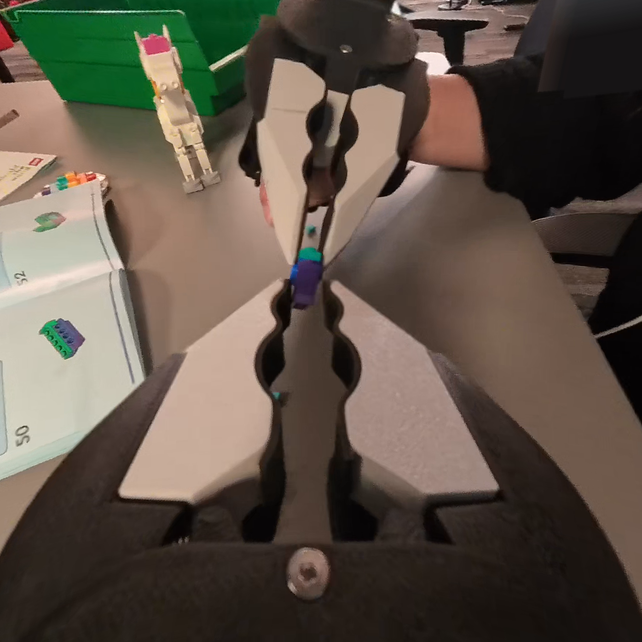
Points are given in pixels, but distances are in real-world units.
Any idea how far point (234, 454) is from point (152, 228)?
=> 277 millimetres
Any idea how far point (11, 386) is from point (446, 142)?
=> 332 millimetres
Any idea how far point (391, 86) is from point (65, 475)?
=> 200 millimetres
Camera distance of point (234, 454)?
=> 70 millimetres
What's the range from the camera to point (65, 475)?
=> 65 millimetres
